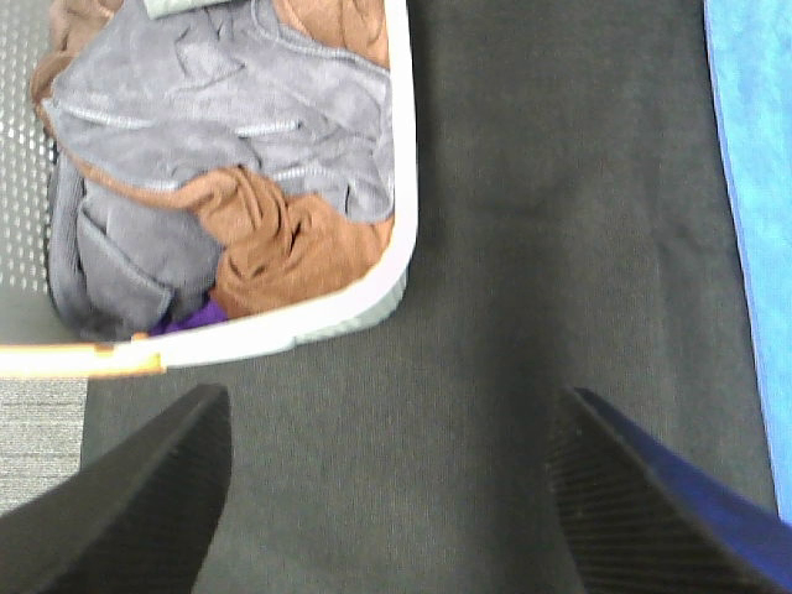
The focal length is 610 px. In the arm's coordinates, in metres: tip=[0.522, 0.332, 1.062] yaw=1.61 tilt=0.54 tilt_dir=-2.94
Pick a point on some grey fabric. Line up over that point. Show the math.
Grey fabric: pixel (576, 262)
Where the gripper would land: (427, 391)
Offset right in the image ≈ 0.109 m
Offset up in the image ≈ 0.095 m
Image right, in the arm's axes = (cos(yaw), sin(yaw)) = (cos(1.61), sin(1.61)) = (-0.039, 0.999)
Image up, in the arm's axes = (-sin(yaw), cos(yaw)) = (-0.999, -0.039)
Move = offset right × image right + offset up × image up = 0.109 × (-0.039, 0.999) + 0.095 × (-0.999, -0.039) = (-0.099, 0.105) m
New position = tip + move = (0.522, 0.332) + (-0.099, 0.105) = (0.423, 0.437) m
Length of the move = √((-0.099)² + 0.105²) = 0.144 m
Lined up to begin with (within 0.02 m)? 0.144 ≥ 0.02, so no
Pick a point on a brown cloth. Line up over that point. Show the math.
Brown cloth: pixel (339, 24)
Where the gripper would land: (427, 391)
Offset right in the image ≈ -0.062 m
Offset up in the image ≈ 0.259 m
Image right, in the arm's axes = (cos(yaw), sin(yaw)) = (cos(1.61), sin(1.61)) = (-0.039, 0.999)
Image up, in the arm's axes = (-sin(yaw), cos(yaw)) = (-0.999, -0.039)
Move = offset right × image right + offset up × image up = -0.062 × (-0.039, 0.999) + 0.259 × (-0.999, -0.039) = (-0.256, -0.072) m
New position = tip + move = (0.522, 0.332) + (-0.256, -0.072) = (0.266, 0.260) m
Length of the move = √((-0.256)² + (-0.072)²) = 0.266 m
Lined up to begin with (within 0.02 m)? 0.266 ≥ 0.02, so no
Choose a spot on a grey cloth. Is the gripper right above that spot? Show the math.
Grey cloth: pixel (130, 262)
Where the gripper would land: (427, 391)
Offset right in the image ≈ -0.193 m
Offset up in the image ≈ 0.083 m
Image right, in the arm's axes = (cos(yaw), sin(yaw)) = (cos(1.61), sin(1.61)) = (-0.039, 0.999)
Image up, in the arm's axes = (-sin(yaw), cos(yaw)) = (-0.999, -0.039)
Move = offset right × image right + offset up × image up = -0.193 × (-0.039, 0.999) + 0.083 × (-0.999, -0.039) = (-0.075, -0.196) m
New position = tip + move = (0.522, 0.332) + (-0.075, -0.196) = (0.447, 0.136) m
Length of the move = √((-0.075)² + (-0.196)²) = 0.210 m
Lined up (within 0.02 m)? 0.210 ≥ 0.02, so no
